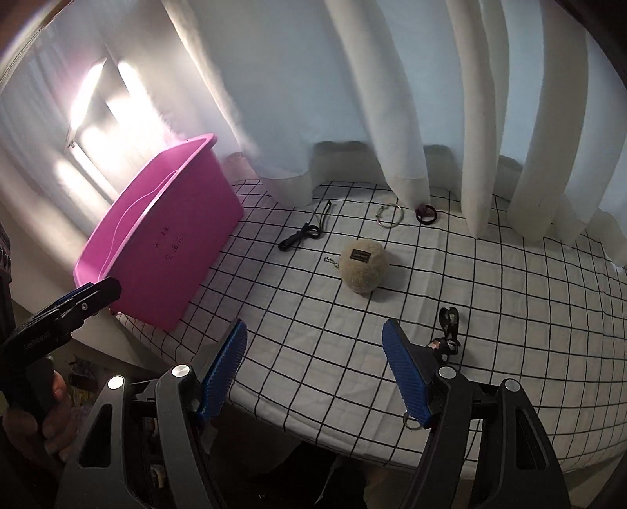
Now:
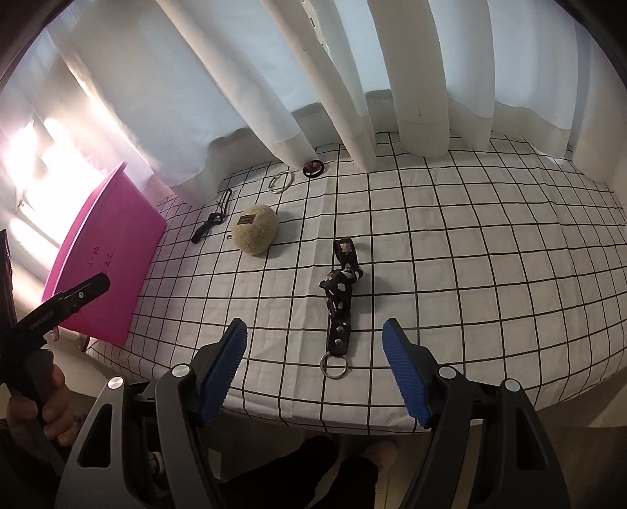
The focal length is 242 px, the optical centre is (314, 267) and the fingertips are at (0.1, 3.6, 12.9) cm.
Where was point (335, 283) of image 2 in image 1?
[441, 353]
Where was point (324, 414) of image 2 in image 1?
[393, 456]
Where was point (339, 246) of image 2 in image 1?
[449, 316]
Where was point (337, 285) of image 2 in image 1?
[442, 355]
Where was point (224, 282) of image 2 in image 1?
[317, 309]
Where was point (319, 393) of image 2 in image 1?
[395, 439]
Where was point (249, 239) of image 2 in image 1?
[361, 279]
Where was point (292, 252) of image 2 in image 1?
[397, 302]
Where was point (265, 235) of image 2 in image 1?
[377, 279]
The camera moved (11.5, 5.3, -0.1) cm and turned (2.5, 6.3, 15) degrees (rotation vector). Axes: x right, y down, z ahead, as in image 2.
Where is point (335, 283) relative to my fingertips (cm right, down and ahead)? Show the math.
In image 1: (441, 353)
Lens distortion: too large to triangulate
Depth by eye ≈ 24.1 cm
Right of the camera = (x - centre x) * depth / focal length = (335 - 314) * 24.1 / 242 = 2.1 cm
Down from the camera = (y - centre y) * depth / focal length = (283 - 267) * 24.1 / 242 = 1.6 cm
From the fingertips = (right, down, depth) - fingertips = (2.1, 1.6, 24.1) - (0.1, 3.6, 12.9) = (2.0, -2.0, 11.2) cm
Would closing now pinch that exact spot? no
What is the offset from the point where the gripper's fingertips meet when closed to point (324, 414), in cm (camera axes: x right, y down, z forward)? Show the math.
In image 1: (393, 456)
Lens distortion: too large to triangulate
Depth by eye ≈ 20.9 cm
Right of the camera ≈ 1.0 cm
Down from the camera ≈ 14.6 cm
From the fingertips = (right, down, depth) - fingertips = (1.0, 14.6, 20.9) - (0.1, 3.6, 12.9) = (0.9, 11.0, 8.0) cm
Would closing now pinch that exact spot? no
